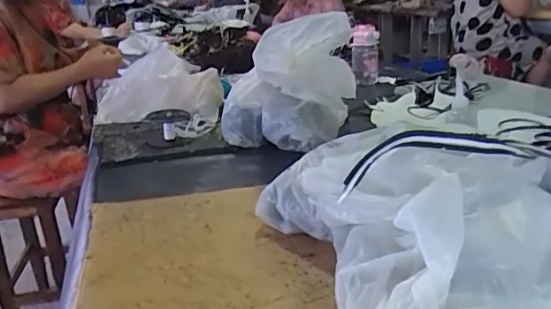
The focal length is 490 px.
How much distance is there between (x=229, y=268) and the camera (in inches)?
24.14

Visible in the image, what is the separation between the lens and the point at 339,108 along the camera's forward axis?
1.024 m

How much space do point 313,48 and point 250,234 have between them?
0.494 metres

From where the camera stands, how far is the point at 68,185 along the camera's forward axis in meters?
1.432

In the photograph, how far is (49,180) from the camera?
56.61 inches

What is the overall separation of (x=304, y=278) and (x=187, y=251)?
0.544ft

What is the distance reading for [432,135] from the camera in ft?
1.661

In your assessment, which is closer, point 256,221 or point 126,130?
point 256,221

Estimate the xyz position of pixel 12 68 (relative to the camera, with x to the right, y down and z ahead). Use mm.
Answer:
(-702, -230, 1336)

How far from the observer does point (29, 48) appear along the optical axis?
1.403 meters

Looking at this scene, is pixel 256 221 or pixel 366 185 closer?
pixel 366 185

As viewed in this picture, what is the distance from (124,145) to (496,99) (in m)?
0.949

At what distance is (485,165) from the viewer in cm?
52.3

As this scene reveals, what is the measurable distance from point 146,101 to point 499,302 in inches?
38.25

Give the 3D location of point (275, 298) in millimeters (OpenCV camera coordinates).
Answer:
(0, 163, 556)

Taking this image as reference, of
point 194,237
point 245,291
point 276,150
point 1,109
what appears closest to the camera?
point 245,291

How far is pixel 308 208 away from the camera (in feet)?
2.170

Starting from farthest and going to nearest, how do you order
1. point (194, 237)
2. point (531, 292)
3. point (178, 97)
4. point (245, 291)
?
point (178, 97), point (194, 237), point (245, 291), point (531, 292)

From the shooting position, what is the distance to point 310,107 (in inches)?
40.48

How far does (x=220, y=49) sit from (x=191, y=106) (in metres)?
1.369

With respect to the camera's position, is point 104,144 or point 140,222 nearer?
point 140,222

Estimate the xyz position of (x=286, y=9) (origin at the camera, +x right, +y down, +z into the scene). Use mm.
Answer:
(55, -748, 2542)

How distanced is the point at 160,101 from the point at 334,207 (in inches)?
30.64
